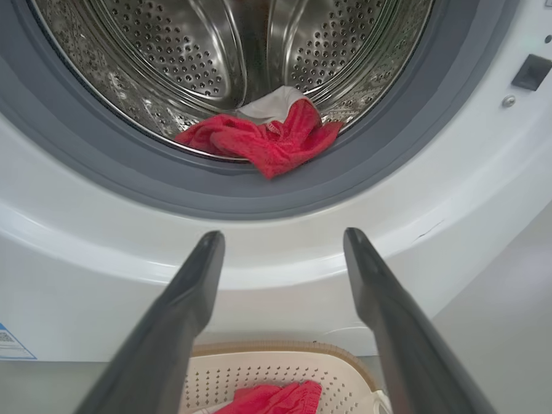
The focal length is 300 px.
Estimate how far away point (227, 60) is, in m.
0.517
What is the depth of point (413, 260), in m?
0.318
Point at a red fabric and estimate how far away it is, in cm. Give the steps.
Pixel: (267, 399)
Edges: (234, 397), (319, 397)
Size in the image = 319 - 234 = 85 px
Real size ≈ 11.5 cm
Depth = focal length · real size / size in the image = 300 · 11.5 / 85 = 40.6 cm
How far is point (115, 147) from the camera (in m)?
0.235
